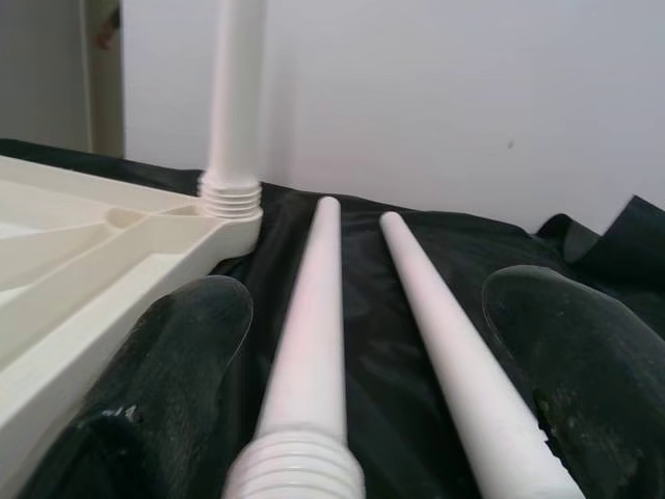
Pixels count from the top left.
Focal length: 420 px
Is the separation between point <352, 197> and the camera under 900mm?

Yes

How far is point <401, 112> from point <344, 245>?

18.6cm

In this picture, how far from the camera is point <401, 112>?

49.3cm

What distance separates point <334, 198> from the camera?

52.0cm

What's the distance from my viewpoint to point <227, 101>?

37.5cm

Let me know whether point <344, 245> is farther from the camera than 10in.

Yes

